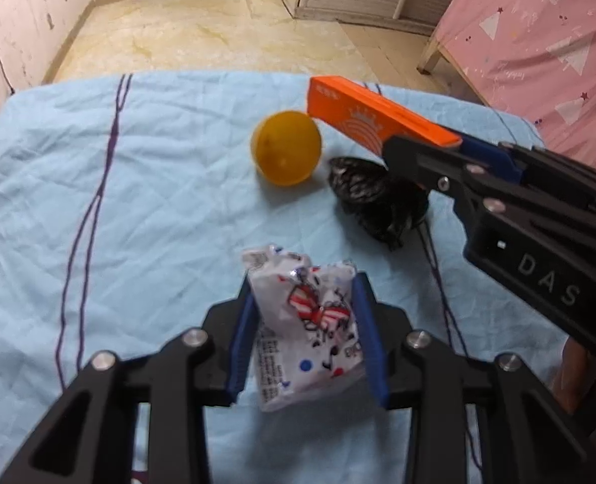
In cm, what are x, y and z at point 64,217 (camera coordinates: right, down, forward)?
(-14.0, -1.0, 14.6)

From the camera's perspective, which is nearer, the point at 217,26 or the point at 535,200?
the point at 535,200

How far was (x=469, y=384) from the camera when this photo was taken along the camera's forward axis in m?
0.066

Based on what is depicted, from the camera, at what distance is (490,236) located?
0.074 m

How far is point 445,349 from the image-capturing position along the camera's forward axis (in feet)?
0.238

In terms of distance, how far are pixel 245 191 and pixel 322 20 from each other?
209.9 centimetres

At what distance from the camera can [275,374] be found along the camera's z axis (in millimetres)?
104

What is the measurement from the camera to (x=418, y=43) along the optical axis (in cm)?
182.3

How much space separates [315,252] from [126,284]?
10.3cm

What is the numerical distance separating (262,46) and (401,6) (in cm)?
114.3

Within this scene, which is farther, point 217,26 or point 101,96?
point 217,26

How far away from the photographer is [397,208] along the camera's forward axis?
0.523 feet

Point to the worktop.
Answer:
(24,203)

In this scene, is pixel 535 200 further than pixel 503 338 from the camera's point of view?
No

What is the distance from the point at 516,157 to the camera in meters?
0.118

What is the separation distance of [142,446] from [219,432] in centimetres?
3.8

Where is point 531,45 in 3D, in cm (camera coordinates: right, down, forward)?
(106.8, -85.4, 88.7)

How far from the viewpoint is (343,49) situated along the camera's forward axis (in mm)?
1570
